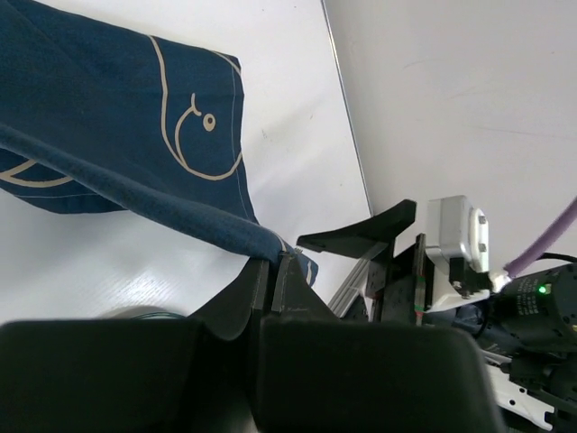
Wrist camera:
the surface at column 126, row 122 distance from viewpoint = 13 in.
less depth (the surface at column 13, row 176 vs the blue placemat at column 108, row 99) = The surface at column 13, row 176.
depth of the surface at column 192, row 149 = 16 in.
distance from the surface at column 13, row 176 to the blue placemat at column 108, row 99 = 4 in.
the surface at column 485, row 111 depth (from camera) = 24 in.
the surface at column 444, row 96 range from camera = 25 in.
